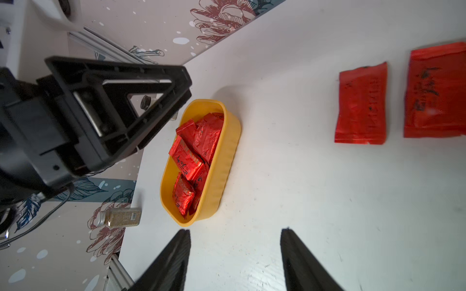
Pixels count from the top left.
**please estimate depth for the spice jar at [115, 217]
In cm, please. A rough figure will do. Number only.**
52

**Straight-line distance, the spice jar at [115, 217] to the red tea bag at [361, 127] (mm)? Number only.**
665

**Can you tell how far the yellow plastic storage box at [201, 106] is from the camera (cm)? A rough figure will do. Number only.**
40

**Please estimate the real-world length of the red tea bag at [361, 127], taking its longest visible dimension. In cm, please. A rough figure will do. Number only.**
10

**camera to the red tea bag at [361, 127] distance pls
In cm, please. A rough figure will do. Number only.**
21

